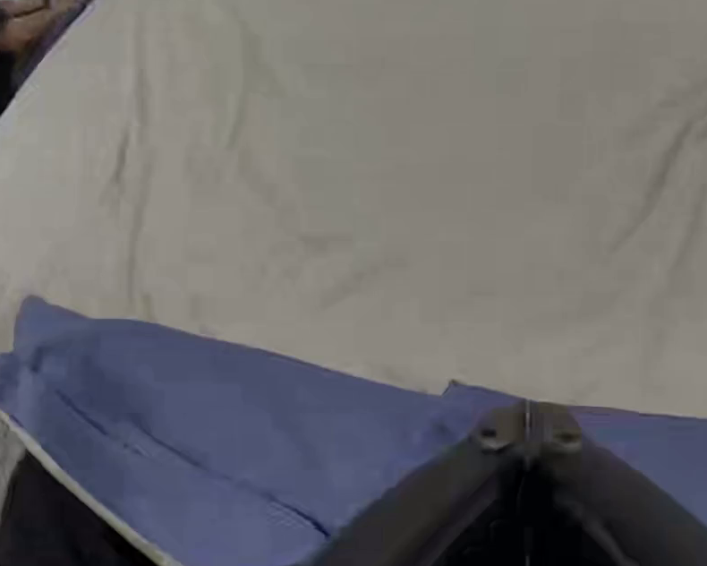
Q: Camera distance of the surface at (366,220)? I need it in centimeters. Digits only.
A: 35.6
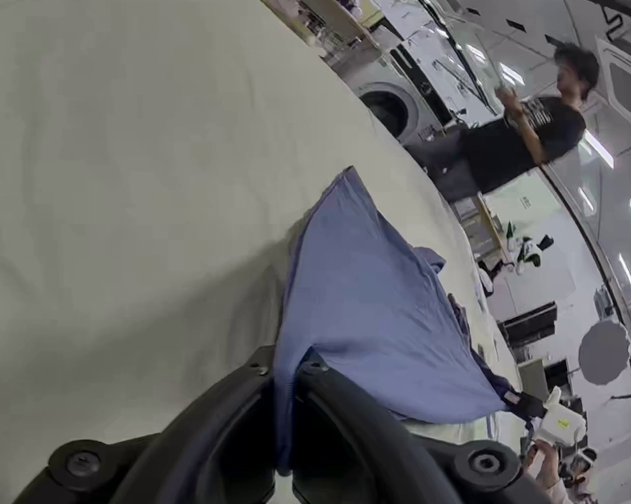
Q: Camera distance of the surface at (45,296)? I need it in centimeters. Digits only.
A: 10.1
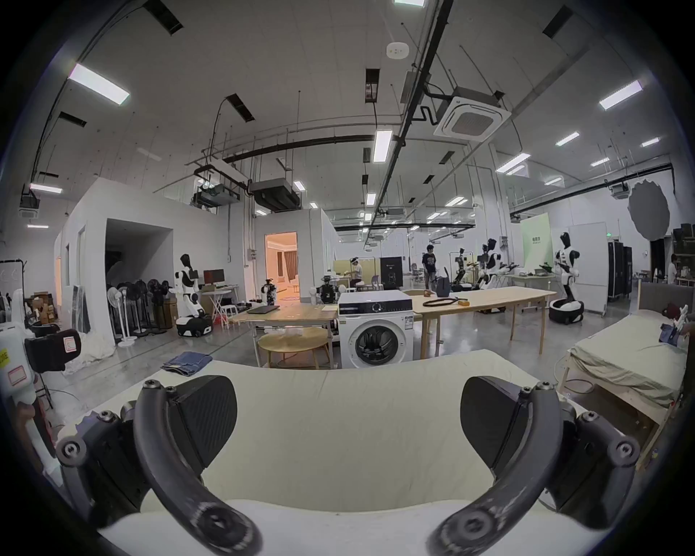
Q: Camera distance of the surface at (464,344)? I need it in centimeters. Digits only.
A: 249.0
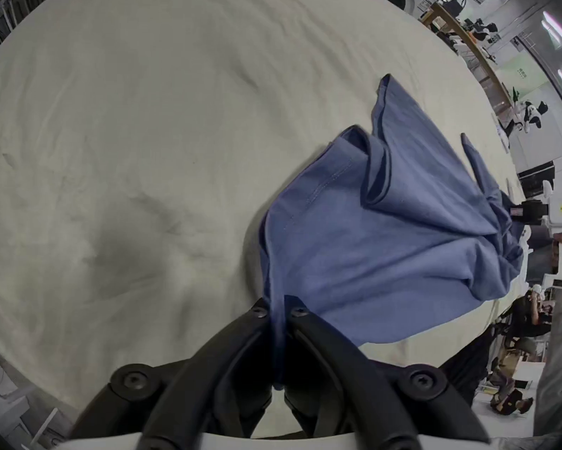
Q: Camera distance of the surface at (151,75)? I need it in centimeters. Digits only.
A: 10.2
